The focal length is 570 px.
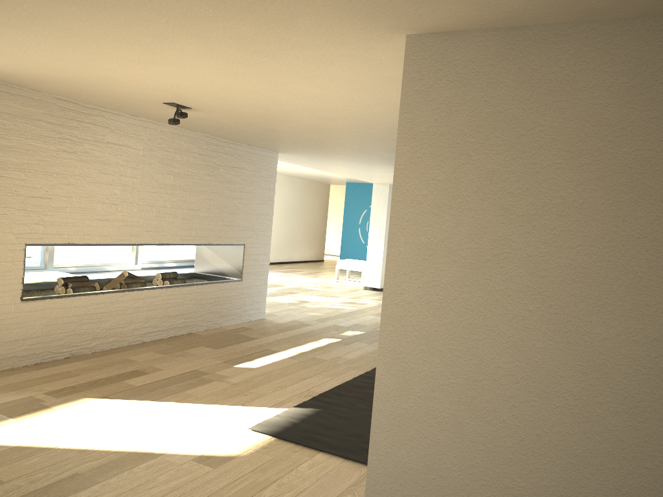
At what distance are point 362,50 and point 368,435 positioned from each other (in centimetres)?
213

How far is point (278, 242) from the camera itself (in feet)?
46.5

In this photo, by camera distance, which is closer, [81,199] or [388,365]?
[388,365]

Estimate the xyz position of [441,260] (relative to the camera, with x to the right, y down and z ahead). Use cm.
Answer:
(40, 7, 208)

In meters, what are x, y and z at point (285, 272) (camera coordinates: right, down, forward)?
(-1.01, 0.67, 12.46)

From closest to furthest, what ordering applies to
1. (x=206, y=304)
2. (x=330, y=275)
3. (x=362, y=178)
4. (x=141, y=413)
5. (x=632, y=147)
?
1. (x=632, y=147)
2. (x=141, y=413)
3. (x=206, y=304)
4. (x=362, y=178)
5. (x=330, y=275)

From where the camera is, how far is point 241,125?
15.7ft

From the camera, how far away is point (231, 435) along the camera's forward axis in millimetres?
3170

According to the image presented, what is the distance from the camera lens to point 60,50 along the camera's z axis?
9.30 feet

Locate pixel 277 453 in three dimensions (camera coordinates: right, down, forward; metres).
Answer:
(-0.28, 1.11, 2.99)

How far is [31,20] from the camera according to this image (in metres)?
2.38

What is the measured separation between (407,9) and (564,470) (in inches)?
63.1

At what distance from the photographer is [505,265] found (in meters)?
1.98

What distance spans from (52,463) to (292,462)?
44.5 inches

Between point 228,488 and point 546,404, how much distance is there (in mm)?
1456

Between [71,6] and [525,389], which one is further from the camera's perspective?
[71,6]

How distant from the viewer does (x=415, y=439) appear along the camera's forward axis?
6.97 ft

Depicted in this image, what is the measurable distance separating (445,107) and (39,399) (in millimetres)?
2960

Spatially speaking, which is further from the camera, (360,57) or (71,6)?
(360,57)

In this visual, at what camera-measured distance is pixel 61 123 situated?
418 centimetres

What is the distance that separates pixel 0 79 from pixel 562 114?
346 cm

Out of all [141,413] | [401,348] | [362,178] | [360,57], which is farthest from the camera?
[362,178]

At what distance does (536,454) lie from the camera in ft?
6.32
